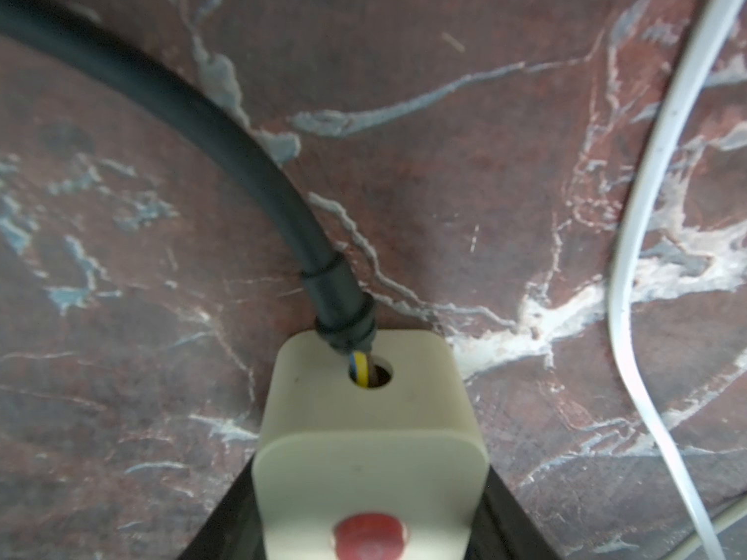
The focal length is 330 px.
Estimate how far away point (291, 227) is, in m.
0.07
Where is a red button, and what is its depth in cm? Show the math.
Pixel: (367, 535)
Opposite edges: (334, 536), (405, 536)
Size in the image = 405 - 334 = 71 px
True size: about 1.5 cm
Depth = focal length * true size / size in the image = 330 * 1.5 / 71 = 7.0 cm
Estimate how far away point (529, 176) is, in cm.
7.6
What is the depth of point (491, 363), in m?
0.10
